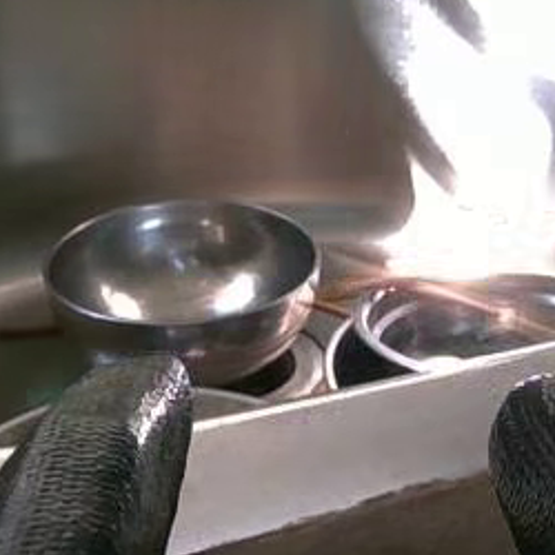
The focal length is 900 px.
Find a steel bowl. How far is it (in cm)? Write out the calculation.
Location: (203, 283)
Opposite edges: (48, 259), (310, 311)
Apparent size = √((310 − 48)² + (311 − 259)²) = 267 px
Real size ≈ 14.6 cm
Depth = focal length × real size ÷ apparent size = 900 × 14.6 ÷ 267 = 49.2 cm
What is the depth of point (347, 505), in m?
0.117
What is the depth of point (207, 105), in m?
0.577
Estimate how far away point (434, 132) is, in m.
0.585
